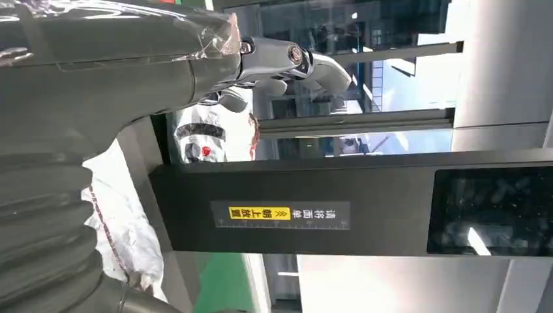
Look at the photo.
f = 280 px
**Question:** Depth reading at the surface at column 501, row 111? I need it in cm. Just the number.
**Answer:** 158.0

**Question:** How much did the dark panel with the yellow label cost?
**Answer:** The photo doesn't show what the panel cost, so I can't tell.

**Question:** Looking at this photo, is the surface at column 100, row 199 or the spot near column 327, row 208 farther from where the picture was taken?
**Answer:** spot near column 327, row 208

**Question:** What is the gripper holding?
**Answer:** Nothing that can be seen

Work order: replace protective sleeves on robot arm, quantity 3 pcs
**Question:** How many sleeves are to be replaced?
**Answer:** The work order calls for 3 pcs.

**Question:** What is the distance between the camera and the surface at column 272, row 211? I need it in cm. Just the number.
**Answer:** 37.6

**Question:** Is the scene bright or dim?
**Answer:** Bright

